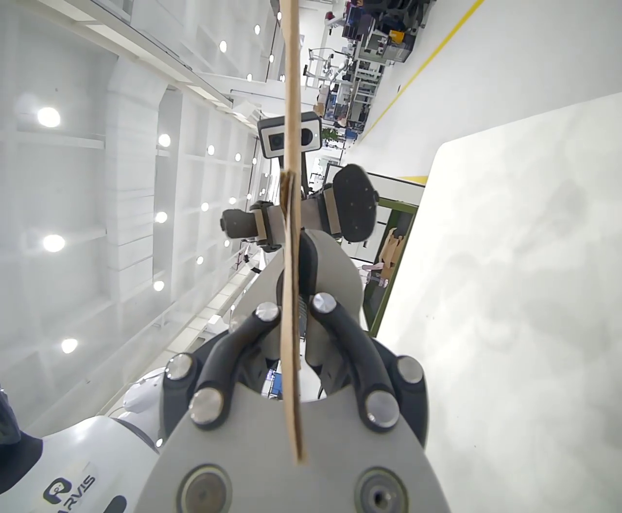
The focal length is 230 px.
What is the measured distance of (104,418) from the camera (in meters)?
0.39

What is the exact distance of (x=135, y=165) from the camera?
4.15 metres

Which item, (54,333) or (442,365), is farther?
(54,333)

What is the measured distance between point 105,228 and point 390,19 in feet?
18.28

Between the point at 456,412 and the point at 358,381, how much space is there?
37.8 cm

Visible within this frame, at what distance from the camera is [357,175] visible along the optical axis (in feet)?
0.51

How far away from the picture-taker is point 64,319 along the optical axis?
11.538 ft

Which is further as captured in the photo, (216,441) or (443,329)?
(443,329)

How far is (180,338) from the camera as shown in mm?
5806

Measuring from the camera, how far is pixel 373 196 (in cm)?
15.5

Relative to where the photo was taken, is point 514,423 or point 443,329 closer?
point 514,423

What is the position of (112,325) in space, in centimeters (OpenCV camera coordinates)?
(-364.4, 160.8, 420.5)

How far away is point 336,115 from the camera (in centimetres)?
554.2

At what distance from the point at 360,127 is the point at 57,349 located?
727.2 cm

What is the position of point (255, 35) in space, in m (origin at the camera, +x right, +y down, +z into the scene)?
(-1.320, -5.719, 6.132)

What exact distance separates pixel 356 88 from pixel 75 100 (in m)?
5.00

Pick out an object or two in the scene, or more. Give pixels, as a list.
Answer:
- board [292,96]

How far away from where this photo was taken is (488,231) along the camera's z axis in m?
0.32
